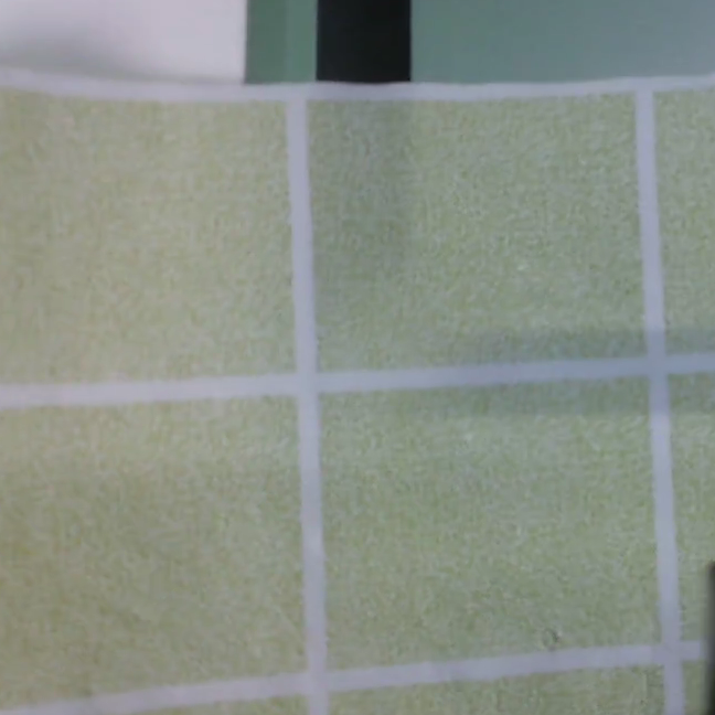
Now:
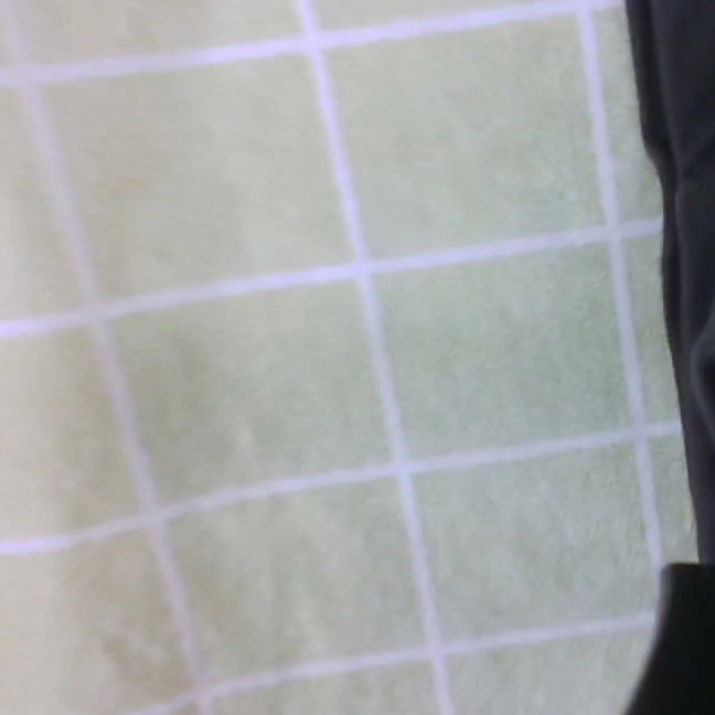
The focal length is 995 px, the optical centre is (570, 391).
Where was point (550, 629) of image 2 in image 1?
out of view
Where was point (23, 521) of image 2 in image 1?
out of view
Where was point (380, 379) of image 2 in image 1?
out of view
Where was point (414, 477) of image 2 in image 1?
out of view
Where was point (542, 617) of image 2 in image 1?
out of view
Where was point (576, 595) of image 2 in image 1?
out of view
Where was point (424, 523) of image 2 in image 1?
out of view
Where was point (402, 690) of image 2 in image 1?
out of view
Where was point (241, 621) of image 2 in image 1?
out of view
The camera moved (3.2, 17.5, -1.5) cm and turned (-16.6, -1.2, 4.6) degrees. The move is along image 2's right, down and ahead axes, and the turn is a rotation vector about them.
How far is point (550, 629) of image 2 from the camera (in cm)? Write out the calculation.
In image 1: out of view, so can't triangulate
Depth ≈ 20.5 cm
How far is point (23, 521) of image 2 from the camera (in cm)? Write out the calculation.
In image 1: out of view, so can't triangulate
Depth ≈ 18.1 cm
